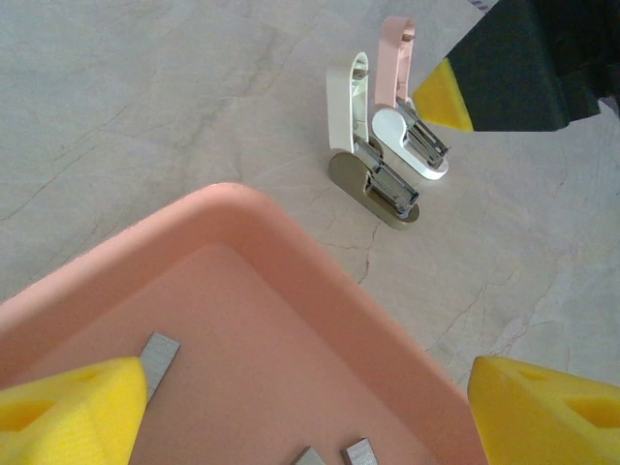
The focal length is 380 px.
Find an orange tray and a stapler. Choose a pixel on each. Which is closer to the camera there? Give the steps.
Orange tray: pixel (292, 362), depth ≈ 17.6 cm
Stapler: pixel (360, 170), depth ≈ 22.9 cm
Comparison: 17.6 < 22.9
Closer: orange tray
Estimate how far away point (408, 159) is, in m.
0.277
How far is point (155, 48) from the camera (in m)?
0.244
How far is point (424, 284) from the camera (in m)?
0.229
